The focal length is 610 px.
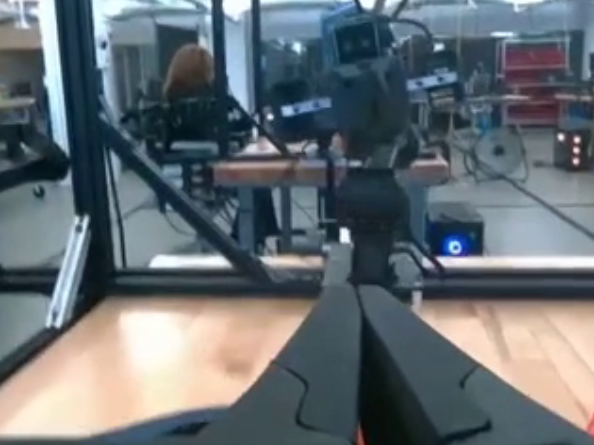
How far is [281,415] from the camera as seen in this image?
0.205 ft

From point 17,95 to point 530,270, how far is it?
4.393m

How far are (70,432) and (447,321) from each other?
0.454 m

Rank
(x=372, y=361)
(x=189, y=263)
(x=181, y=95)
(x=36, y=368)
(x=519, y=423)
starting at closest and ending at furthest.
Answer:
(x=519, y=423) → (x=372, y=361) → (x=36, y=368) → (x=189, y=263) → (x=181, y=95)

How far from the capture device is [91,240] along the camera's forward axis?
0.882m

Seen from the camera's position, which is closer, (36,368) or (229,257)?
(36,368)

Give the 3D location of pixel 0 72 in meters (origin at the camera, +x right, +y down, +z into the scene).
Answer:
(-2.148, -1.090, 4.428)

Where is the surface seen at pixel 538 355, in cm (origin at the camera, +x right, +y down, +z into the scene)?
(26.1, 14.4, 65.8)

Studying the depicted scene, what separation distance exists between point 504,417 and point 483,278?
85.3 centimetres

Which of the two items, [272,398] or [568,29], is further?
[568,29]

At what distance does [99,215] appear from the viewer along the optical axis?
871mm

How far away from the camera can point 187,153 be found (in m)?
2.497

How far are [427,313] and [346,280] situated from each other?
0.392 feet

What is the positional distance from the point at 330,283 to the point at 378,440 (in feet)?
2.516

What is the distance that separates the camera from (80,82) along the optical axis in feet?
2.580

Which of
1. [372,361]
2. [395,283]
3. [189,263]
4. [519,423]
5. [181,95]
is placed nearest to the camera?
[519,423]

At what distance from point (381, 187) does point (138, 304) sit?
39.0 cm

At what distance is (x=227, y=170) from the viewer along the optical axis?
233.9 cm

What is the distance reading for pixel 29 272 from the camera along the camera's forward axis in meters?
0.985

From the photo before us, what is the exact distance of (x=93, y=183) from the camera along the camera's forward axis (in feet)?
2.805

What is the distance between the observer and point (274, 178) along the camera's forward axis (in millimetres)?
2288

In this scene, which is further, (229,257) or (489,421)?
(229,257)

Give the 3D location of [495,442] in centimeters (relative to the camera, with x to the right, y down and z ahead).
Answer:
(1.9, 2.1, 5.7)
